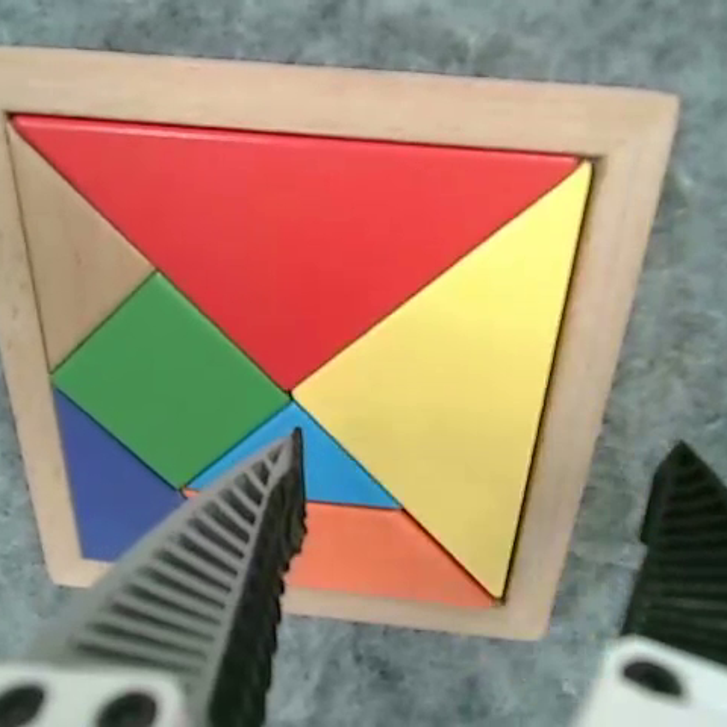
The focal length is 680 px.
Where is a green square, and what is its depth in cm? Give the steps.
Pixel: (164, 380)
Endpoints: (101, 325), (231, 448)
Size in the image = √((231 − 101)² + (448 − 325)²) = 179 px
Physical size ≈ 3.6 cm
Depth = focal length × physical size / size in the image = 680 × 3.6 / 179 = 13.7 cm
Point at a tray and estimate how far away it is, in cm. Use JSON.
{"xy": [340, 91], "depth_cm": 11.2}
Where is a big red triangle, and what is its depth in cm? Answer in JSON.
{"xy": [294, 227], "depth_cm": 12.2}
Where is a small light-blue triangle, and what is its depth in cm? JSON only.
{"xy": [324, 471], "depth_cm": 14.6}
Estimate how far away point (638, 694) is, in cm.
6.7
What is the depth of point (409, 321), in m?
0.13
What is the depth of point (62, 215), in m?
0.13
